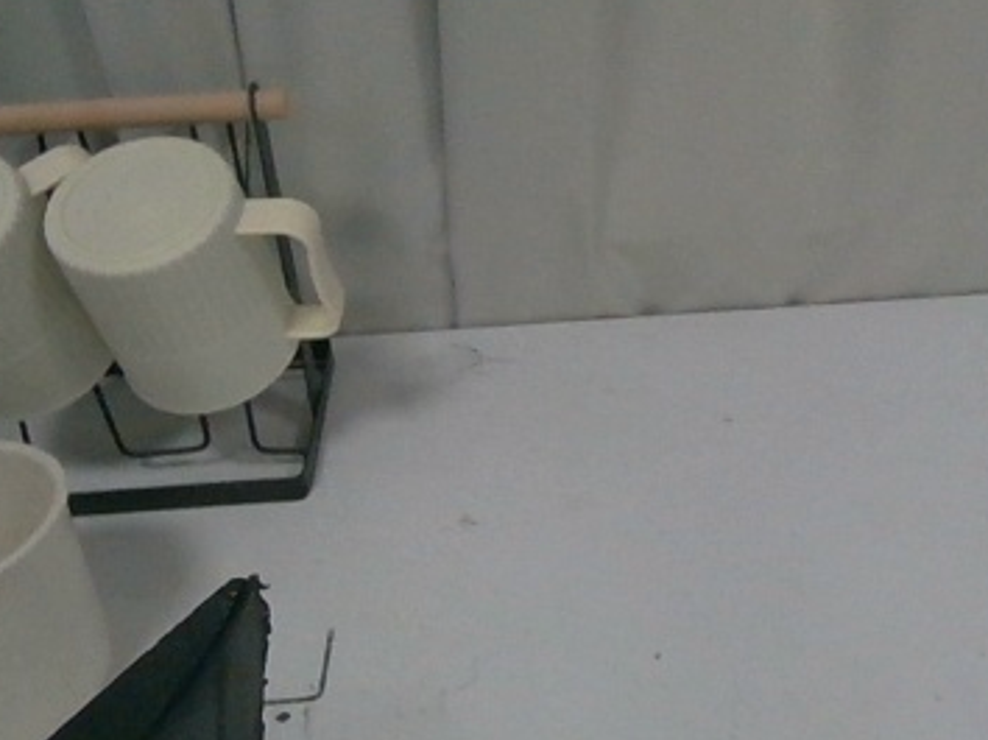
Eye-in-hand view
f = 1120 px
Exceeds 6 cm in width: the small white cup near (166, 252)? yes
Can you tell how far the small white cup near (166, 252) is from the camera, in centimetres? roughly 42.5 cm
